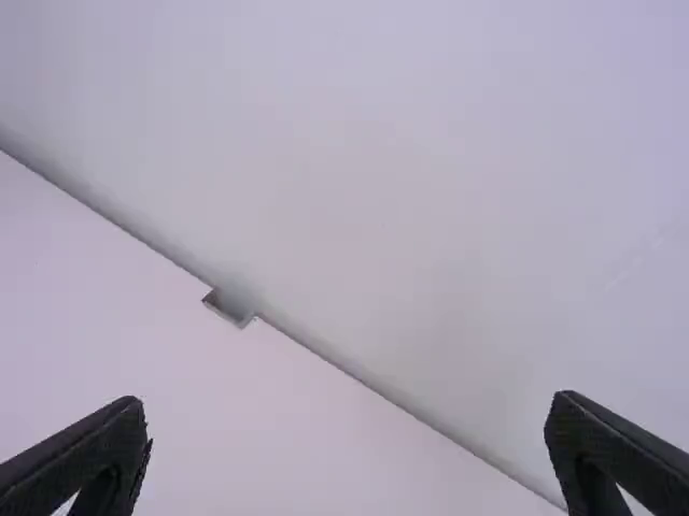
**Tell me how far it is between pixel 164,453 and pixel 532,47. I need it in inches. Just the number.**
18

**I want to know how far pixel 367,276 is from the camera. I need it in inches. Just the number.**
19

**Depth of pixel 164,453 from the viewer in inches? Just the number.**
15

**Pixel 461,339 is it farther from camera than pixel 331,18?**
yes

